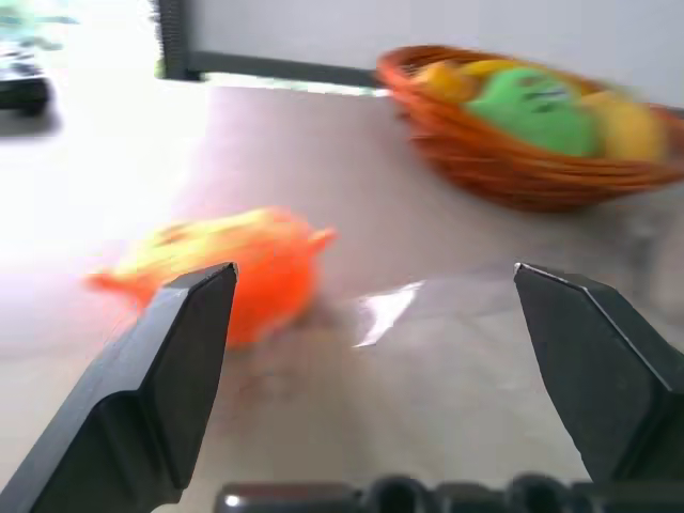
Input: Estimate the distance from the camera to the spot at (11, 249). Reply in plain English.
Output: From where the picture was taken, the spot at (11, 249) is about 250 mm away.
Input: How far is the spot at (269, 469) from where the picture was taken? Reply in plain English.
Output: Along the camera's viewing axis, the spot at (269, 469) is 165 mm out.
Input: Say whether the spot at (405, 361) sits closer to the lens than the spot at (596, 179) does. (yes/no)
Output: yes
Input: Does the spot at (588, 384) fall at a range of less than 200 mm from the camera? (yes/no)
Output: yes
Input: please estimate depth for the spot at (224, 320)
Reply in plain English.
Output: From the viewpoint of this photo, the spot at (224, 320) is 98 mm away.
Input: what is distance of the spot at (534, 88) to the camera
Reply in plain English.
Output: The distance from the camera to the spot at (534, 88) comes out to 318 mm.
Input: How far off is the spot at (269, 469) from the spot at (534, 88)? Reply in plain English.
Output: From the spot at (534, 88) to the spot at (269, 469) it is 316 mm.
